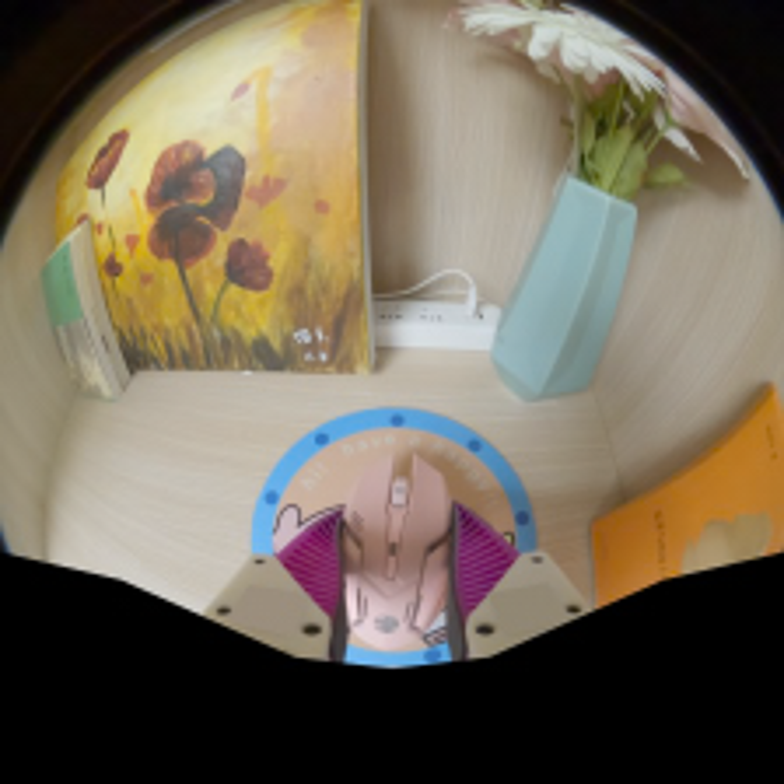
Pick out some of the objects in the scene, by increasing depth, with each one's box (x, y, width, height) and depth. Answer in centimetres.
1. light blue vase: [490, 175, 147, 227], 18.7 cm
2. round blue mouse pad: [252, 410, 284, 258], 23.4 cm
3. white power strip: [374, 301, 126, 49], 29.6 cm

